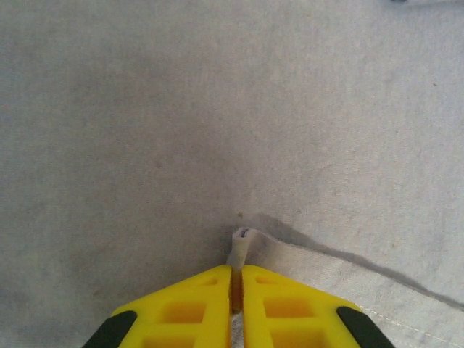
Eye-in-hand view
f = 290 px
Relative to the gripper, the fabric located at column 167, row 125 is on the left.
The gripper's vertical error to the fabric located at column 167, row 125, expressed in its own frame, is 0.046 m up.
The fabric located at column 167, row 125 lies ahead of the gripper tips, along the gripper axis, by 0.020 m.
